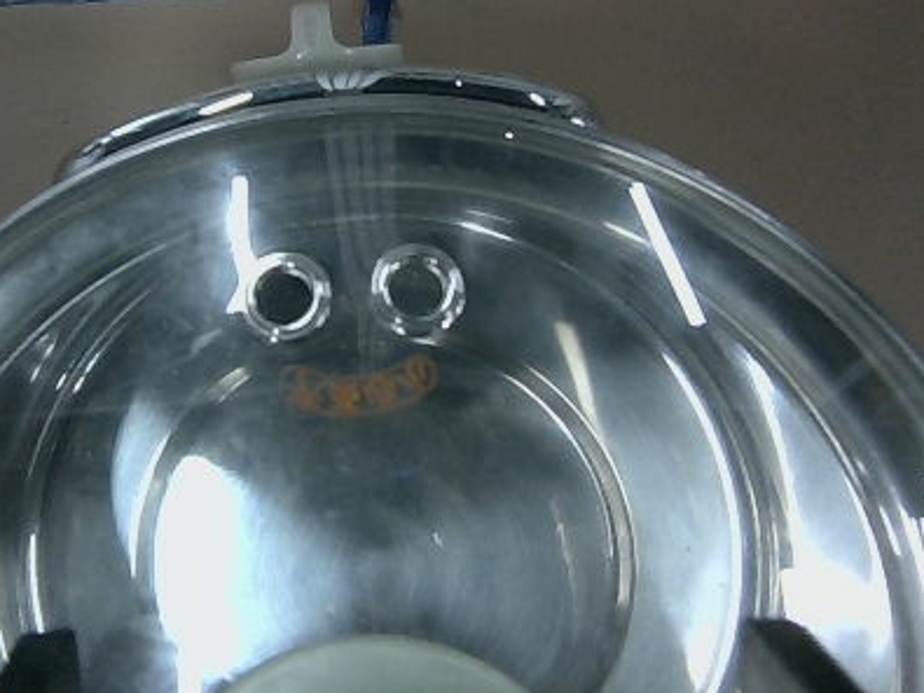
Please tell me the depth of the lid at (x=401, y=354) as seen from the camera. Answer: Roughly 28.5 cm
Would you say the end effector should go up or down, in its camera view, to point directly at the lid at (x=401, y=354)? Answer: Up
